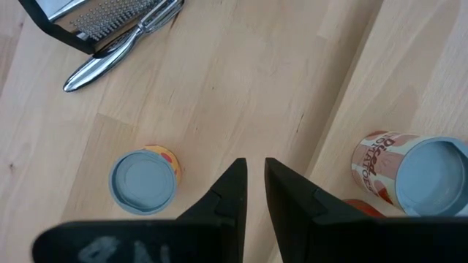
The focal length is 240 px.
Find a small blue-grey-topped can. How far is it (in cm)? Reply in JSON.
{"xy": [142, 177], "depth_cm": 23.3}
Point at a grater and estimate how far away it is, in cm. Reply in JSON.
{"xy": [101, 25], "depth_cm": 20.9}
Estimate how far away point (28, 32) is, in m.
0.238
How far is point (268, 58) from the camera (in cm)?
25.4
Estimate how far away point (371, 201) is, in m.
0.228
